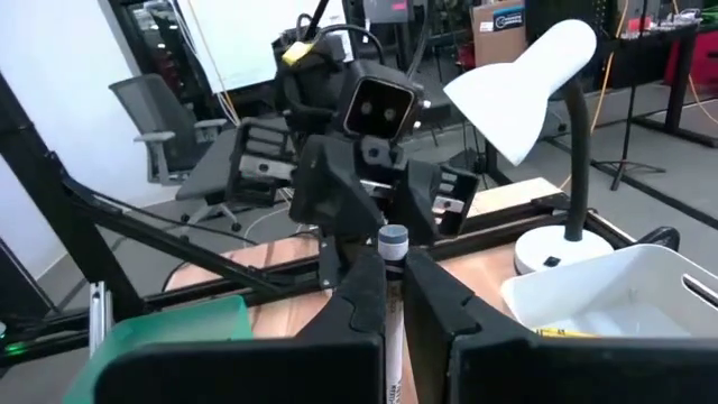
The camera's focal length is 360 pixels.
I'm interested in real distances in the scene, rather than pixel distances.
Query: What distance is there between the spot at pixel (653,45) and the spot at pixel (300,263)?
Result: 8.0 ft
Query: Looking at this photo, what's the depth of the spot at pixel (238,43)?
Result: 9.0 ft
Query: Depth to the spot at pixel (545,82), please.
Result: 1.3 ft
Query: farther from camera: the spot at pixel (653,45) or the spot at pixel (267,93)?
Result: The spot at pixel (267,93)
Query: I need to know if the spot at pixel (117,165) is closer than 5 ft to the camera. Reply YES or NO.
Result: NO
